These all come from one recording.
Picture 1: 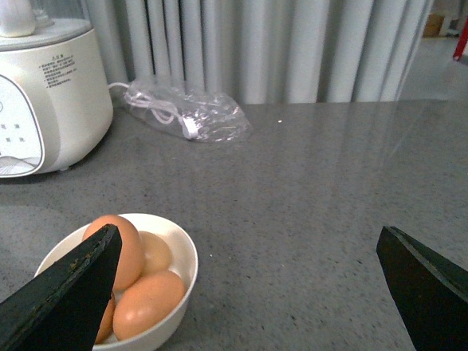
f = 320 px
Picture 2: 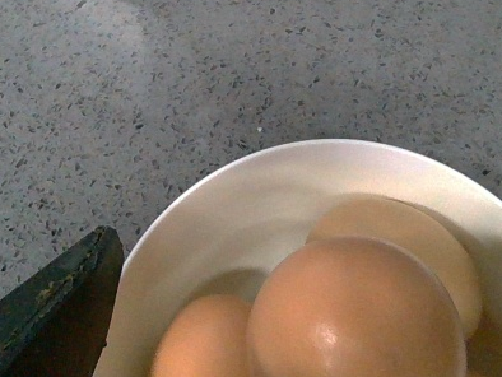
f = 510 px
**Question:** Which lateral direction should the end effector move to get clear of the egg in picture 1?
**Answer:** right

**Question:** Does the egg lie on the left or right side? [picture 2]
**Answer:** right

